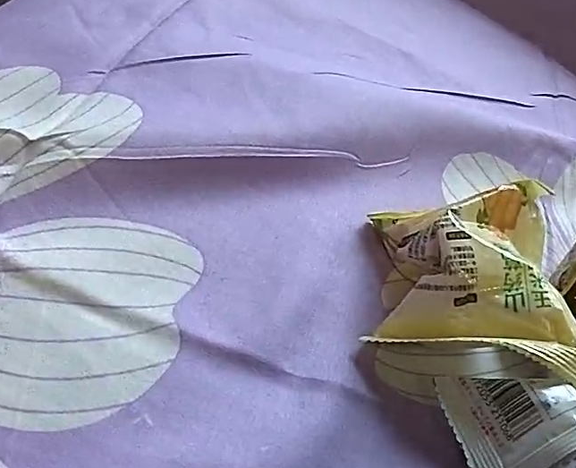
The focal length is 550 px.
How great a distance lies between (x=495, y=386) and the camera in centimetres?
16.1

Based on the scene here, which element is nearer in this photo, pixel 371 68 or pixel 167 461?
pixel 167 461

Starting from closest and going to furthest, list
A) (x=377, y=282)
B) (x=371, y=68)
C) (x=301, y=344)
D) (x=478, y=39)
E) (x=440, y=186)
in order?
(x=301, y=344), (x=377, y=282), (x=440, y=186), (x=371, y=68), (x=478, y=39)

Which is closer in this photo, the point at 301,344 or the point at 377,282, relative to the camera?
the point at 301,344

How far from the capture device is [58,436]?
13.7 centimetres

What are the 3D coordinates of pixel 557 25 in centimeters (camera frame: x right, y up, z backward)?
(23.8, 20.8, -44.7)

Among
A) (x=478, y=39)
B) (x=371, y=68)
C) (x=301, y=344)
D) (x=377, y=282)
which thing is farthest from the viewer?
(x=478, y=39)

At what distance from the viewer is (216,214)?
20.2 centimetres

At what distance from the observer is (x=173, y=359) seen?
0.534 feet

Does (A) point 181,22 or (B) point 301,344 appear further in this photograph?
(A) point 181,22

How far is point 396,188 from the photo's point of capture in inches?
9.50

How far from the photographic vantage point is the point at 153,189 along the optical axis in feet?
0.65

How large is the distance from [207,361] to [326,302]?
0.162ft

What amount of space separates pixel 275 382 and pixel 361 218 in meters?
0.08

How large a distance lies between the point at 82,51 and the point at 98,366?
0.502 ft

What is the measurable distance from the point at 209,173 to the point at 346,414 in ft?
0.34

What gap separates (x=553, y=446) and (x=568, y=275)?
83 mm

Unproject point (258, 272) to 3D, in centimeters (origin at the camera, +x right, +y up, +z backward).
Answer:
(-1.0, -1.3, -19.3)

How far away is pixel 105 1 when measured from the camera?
266 mm

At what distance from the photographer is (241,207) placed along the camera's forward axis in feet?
0.68

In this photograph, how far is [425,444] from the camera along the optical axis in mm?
168

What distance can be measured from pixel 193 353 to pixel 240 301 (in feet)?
0.08

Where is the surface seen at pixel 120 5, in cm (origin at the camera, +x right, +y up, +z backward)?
(-9.1, 12.2, -26.5)
